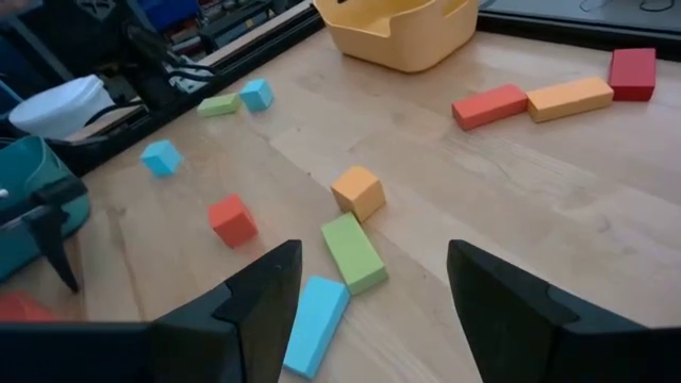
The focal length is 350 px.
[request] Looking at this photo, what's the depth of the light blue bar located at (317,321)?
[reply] around 22.4cm
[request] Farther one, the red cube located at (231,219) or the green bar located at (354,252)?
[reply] the red cube
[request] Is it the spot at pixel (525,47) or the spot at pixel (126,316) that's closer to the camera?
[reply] the spot at pixel (126,316)
